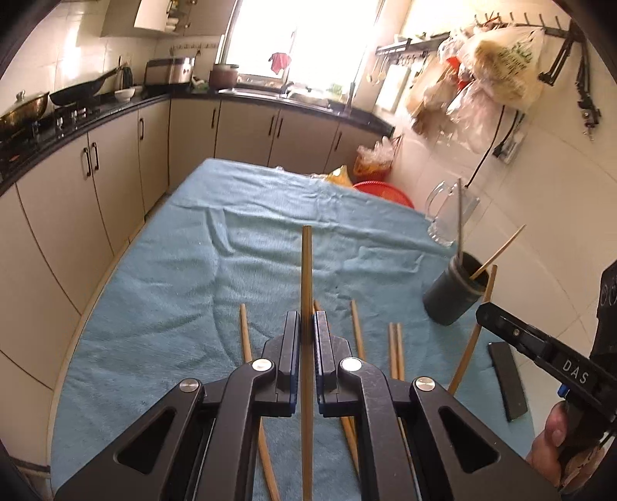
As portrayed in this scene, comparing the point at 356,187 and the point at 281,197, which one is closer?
the point at 281,197

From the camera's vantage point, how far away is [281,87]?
54.61 inches

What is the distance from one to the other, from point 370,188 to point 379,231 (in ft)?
1.972

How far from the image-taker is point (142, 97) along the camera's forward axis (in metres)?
0.886

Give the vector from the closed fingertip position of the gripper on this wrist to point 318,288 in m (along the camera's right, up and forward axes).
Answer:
(0.017, -0.009, 0.190)

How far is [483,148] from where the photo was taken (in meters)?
0.548

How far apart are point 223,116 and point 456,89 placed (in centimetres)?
126.3

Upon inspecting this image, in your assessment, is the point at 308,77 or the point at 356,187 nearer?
the point at 356,187

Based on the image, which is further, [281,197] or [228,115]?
[228,115]

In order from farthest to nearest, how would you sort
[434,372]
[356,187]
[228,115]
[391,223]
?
[228,115]
[356,187]
[391,223]
[434,372]

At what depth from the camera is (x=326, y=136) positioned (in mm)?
1320

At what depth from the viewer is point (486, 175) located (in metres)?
0.575

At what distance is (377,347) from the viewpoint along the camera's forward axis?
0.274m

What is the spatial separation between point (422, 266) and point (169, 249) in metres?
0.446

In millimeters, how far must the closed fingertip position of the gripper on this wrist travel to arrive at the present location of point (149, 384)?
176

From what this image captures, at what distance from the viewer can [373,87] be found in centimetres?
144.6

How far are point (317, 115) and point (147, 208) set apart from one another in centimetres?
121.0

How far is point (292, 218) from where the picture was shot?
42.4cm

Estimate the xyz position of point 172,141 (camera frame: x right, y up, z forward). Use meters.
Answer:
(-0.897, 0.772, 1.265)

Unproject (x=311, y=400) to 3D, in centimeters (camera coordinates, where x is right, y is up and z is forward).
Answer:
(0.2, -7.7, 11.0)

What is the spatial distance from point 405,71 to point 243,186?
141.8 centimetres

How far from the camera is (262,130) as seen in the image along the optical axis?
1282mm

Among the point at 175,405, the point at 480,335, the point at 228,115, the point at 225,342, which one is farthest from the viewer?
the point at 228,115

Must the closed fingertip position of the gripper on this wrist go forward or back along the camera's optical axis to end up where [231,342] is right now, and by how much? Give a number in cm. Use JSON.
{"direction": "forward", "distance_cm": 9.9}

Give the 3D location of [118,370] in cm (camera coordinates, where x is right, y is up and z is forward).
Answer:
(-18.6, -11.3, 15.8)

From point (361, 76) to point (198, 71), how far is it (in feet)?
4.238

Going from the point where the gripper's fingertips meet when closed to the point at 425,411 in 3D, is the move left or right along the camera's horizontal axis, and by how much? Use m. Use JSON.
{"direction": "right", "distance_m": 0.035}
